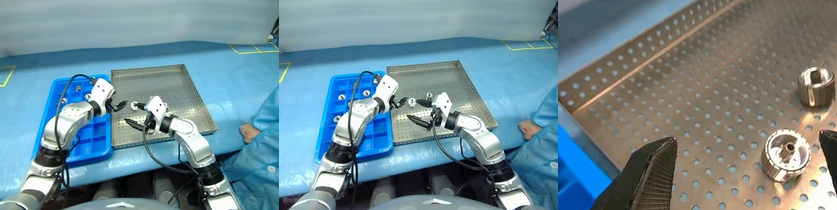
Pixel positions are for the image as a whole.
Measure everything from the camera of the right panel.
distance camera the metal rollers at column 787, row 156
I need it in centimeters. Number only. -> 20.0
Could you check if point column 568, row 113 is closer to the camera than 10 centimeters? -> no
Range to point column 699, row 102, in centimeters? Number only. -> 27.8
